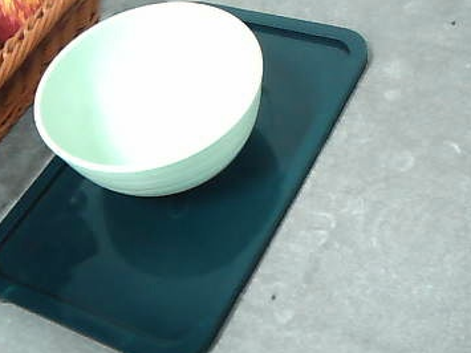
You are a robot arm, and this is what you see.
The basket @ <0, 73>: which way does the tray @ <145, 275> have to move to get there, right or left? left
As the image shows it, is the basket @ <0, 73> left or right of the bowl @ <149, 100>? left
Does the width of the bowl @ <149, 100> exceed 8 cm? Yep
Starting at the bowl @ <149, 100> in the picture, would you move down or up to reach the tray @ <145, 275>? down
